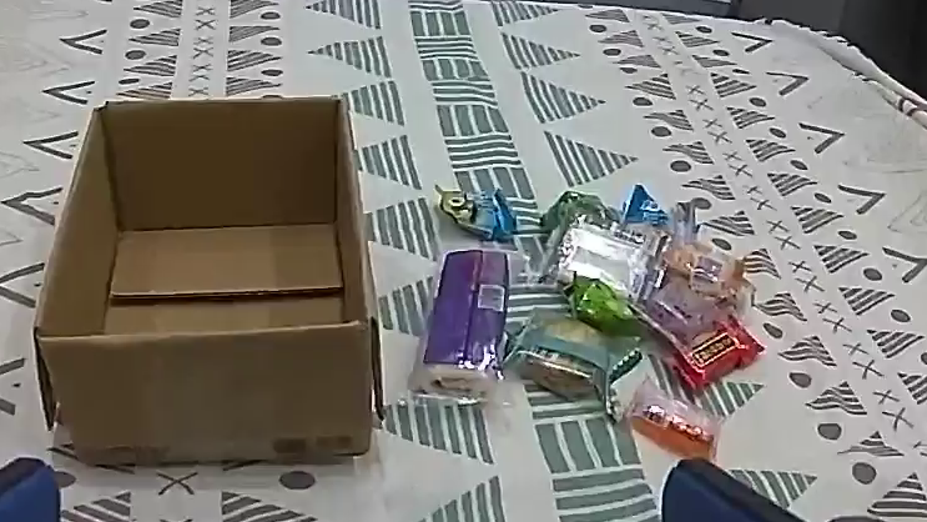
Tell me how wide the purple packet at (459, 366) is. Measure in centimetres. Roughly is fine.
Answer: I'd say 4 cm.
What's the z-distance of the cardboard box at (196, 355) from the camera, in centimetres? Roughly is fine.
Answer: Its depth is about 39 cm.
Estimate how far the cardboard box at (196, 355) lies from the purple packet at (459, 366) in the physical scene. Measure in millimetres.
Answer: My estimate is 160 mm.
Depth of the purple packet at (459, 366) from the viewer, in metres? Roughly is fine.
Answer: Around 0.49 m.
